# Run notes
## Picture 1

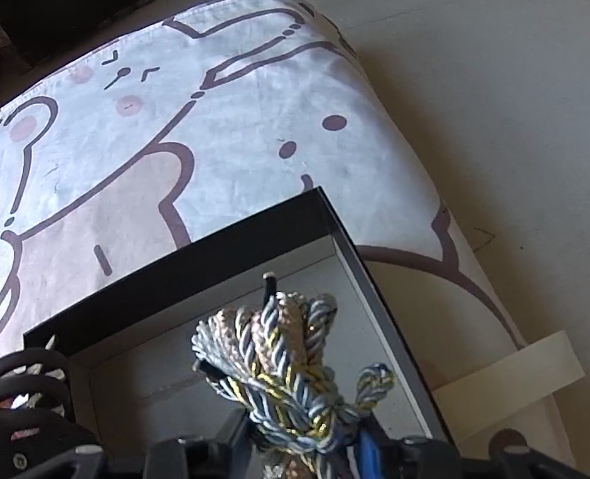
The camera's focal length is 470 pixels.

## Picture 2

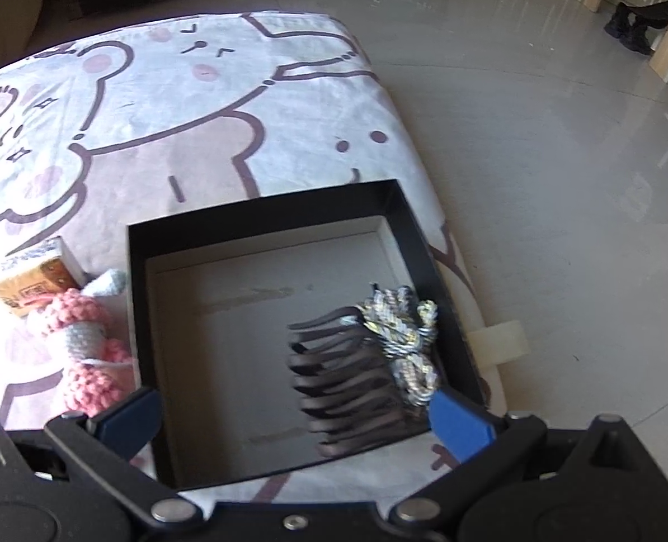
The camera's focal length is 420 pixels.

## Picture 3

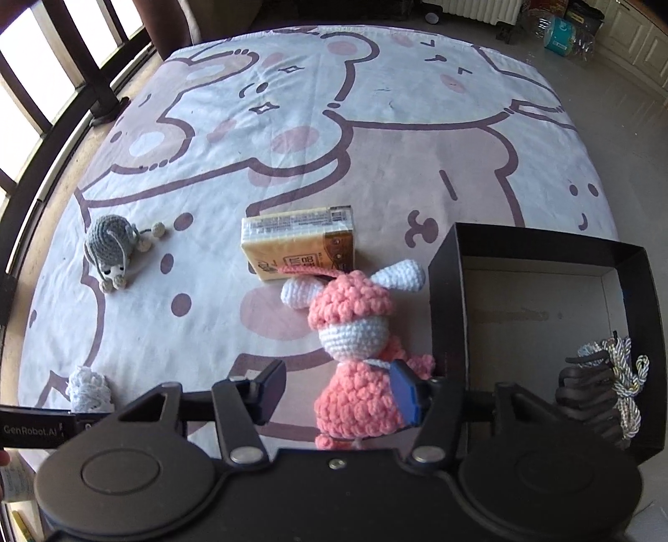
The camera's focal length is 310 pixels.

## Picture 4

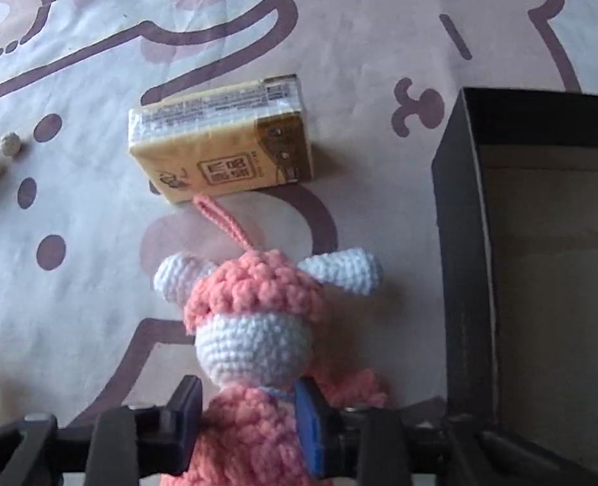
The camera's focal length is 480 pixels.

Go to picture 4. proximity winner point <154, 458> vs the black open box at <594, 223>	Point <154, 458>.
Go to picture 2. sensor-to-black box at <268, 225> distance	31 cm.
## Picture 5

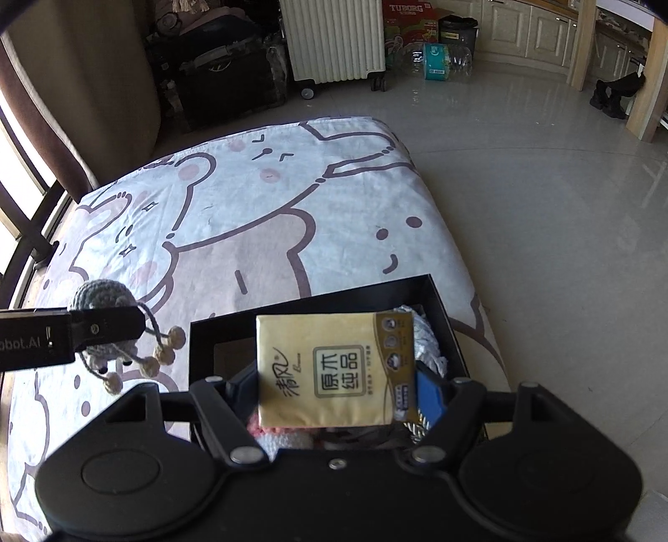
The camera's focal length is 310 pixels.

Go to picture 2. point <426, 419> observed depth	25 cm.
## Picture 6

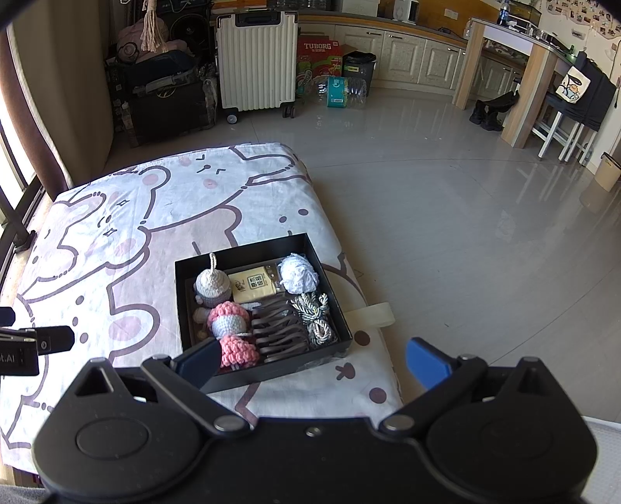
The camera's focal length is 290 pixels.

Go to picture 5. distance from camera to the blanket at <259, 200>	41 cm.
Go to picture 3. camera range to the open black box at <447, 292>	19 cm.
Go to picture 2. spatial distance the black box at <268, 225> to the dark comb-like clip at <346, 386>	13 cm.
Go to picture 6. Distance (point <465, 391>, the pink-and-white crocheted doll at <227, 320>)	32 cm.
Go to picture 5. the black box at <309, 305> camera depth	24 cm.
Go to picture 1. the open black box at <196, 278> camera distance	27 cm.
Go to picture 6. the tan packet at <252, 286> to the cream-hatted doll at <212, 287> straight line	6 cm.
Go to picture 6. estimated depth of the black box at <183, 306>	36 cm.
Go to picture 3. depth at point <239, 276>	24 cm.
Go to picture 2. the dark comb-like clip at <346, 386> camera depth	25 cm.
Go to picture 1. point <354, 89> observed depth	40 cm.
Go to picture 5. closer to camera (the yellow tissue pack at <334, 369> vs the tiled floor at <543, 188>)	The yellow tissue pack.
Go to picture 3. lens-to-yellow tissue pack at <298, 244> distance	20 cm.
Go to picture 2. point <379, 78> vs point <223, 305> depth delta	47 cm.
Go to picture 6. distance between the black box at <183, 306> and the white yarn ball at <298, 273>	17 cm.
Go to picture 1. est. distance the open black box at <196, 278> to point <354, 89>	23 cm.
